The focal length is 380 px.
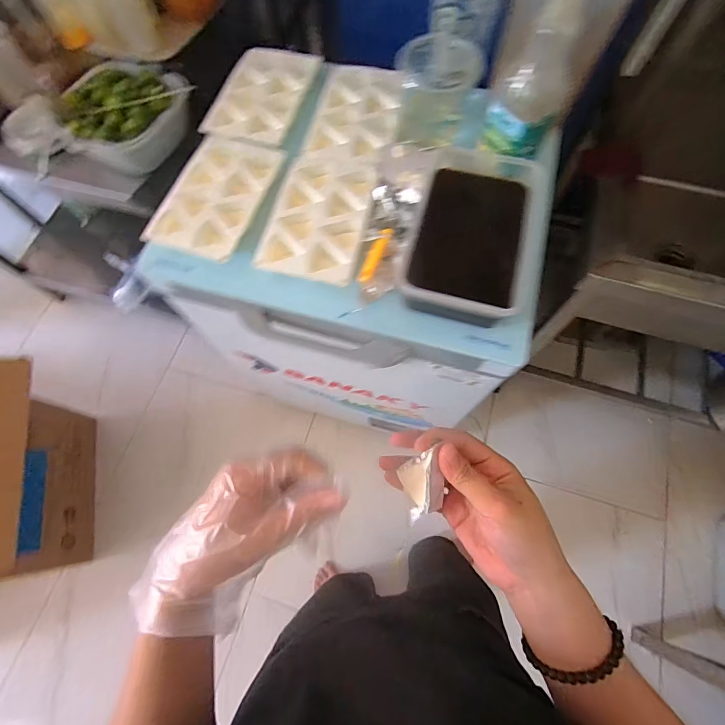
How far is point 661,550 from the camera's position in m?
1.142

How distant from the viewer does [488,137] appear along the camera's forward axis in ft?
1.909

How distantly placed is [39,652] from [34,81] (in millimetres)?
1477

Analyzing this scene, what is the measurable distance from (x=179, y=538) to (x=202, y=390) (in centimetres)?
122.6

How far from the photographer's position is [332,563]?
1152 millimetres

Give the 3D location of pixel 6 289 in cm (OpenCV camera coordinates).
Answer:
(-130.0, -26.8, 139.8)

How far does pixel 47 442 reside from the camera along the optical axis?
1.073 m

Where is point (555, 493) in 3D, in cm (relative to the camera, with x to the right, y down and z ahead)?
(60.9, 41.2, 120.5)

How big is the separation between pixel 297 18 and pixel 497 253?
88.7 cm

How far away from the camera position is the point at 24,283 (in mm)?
1431

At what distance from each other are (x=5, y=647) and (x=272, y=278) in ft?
4.609

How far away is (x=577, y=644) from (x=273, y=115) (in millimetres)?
795

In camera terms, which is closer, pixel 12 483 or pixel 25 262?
pixel 12 483

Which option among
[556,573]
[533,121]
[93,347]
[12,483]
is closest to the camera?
[556,573]

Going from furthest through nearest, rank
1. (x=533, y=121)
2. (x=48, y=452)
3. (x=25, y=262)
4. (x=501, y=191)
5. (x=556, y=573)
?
(x=25, y=262), (x=48, y=452), (x=501, y=191), (x=533, y=121), (x=556, y=573)

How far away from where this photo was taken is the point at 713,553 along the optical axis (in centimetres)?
110.2

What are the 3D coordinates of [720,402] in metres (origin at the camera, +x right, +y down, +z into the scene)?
(1.010, 0.114, 1.078)

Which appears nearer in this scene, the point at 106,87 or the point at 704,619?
the point at 106,87

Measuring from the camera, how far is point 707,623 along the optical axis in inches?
42.86

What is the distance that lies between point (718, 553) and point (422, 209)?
4.337ft

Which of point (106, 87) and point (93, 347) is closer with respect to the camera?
point (106, 87)

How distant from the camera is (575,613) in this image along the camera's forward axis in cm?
25.2

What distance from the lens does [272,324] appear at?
598 millimetres
